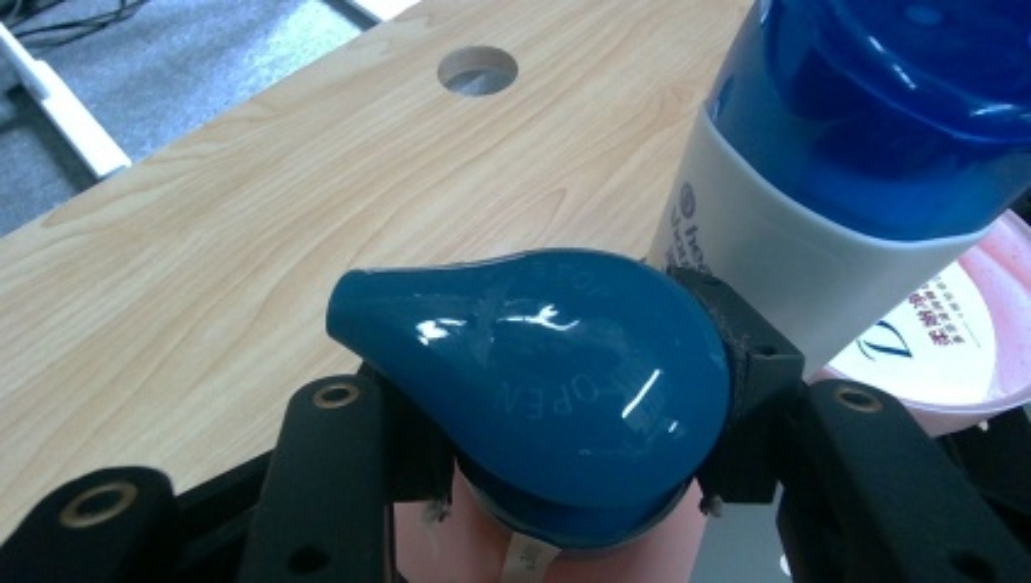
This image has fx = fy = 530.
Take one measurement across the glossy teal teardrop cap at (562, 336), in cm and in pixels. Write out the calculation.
Real span ≈ 3.8 cm
Edges: (453, 440), (641, 263)
Span in pixels = sqrt((641 - 453)^2 + (440 - 263)^2) = 258 px
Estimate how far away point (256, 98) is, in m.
0.315
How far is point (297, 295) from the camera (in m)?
0.243
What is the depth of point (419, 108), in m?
0.307
